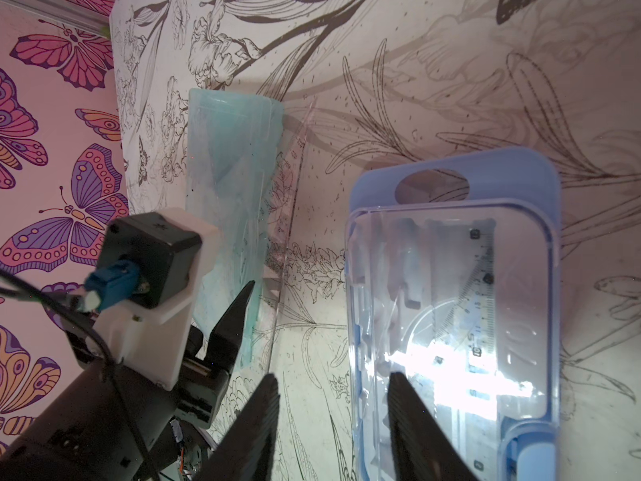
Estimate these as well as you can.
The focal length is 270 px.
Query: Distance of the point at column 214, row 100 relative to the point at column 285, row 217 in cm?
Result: roughly 16.6 cm
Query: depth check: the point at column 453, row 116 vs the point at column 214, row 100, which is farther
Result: Farther: the point at column 214, row 100
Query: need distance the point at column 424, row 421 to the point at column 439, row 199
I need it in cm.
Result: Roughly 10.7 cm.
